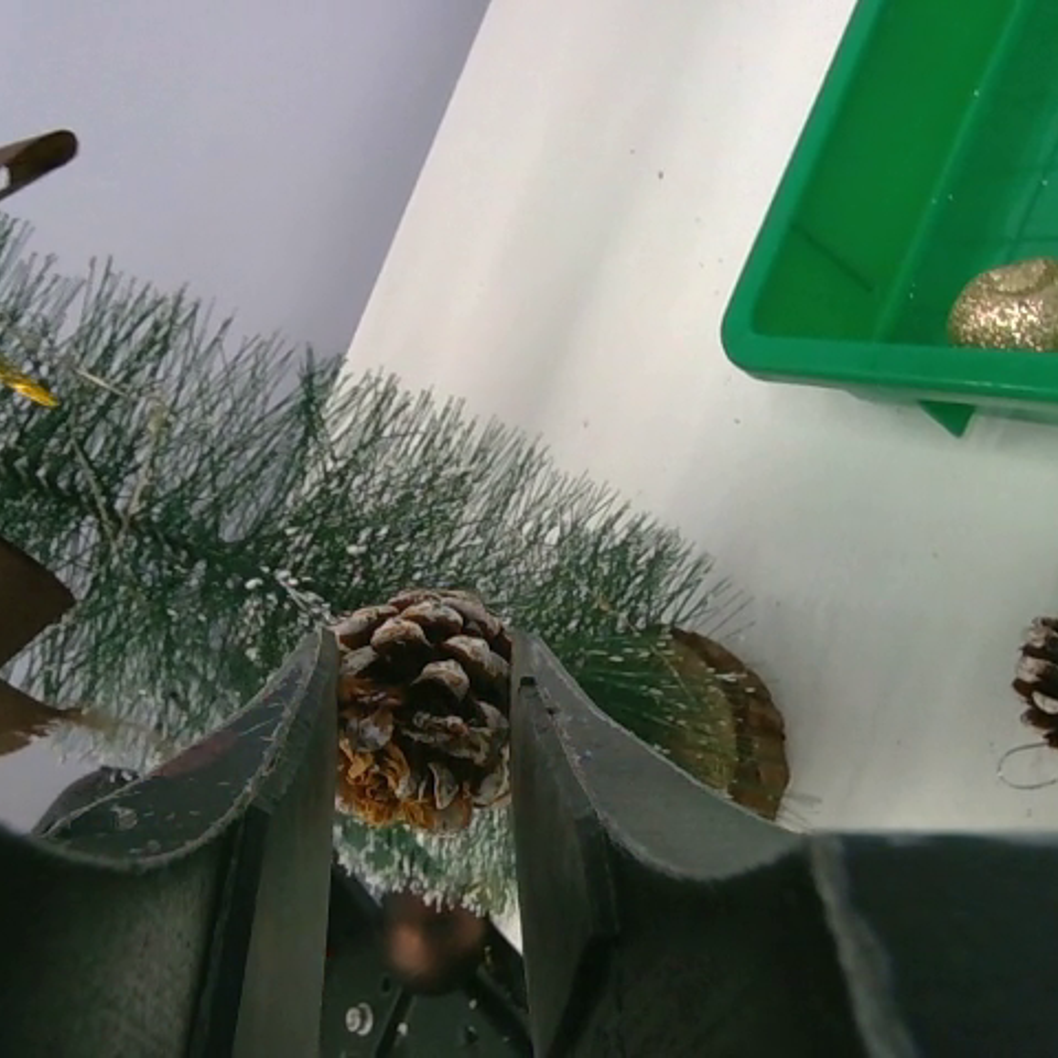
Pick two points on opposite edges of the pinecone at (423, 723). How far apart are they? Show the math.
Physical span: about 3.9 cm
Opposite edges: (423, 589), (423, 827)
Apparent span = 827 - 589 = 238 px
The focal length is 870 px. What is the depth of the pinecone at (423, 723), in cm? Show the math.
Depth = focal length * physical span / apparent span = 870 * 3.9 / 238 = 14.3 cm
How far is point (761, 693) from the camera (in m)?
0.295
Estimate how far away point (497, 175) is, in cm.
56.4
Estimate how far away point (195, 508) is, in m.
0.191
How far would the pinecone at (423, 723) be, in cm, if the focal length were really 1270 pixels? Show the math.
Depth = focal length * physical span / apparent span = 1270 * 3.9 / 238 = 20.8 cm
